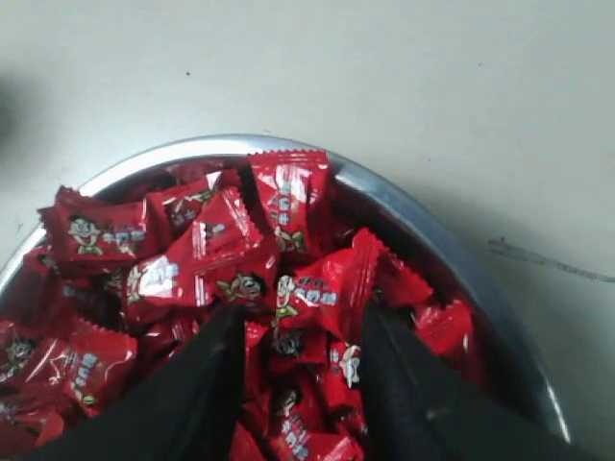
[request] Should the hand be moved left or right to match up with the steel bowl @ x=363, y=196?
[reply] Right
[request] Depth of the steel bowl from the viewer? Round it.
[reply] 6 in
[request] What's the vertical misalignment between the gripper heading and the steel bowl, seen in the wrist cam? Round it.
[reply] 1 in up
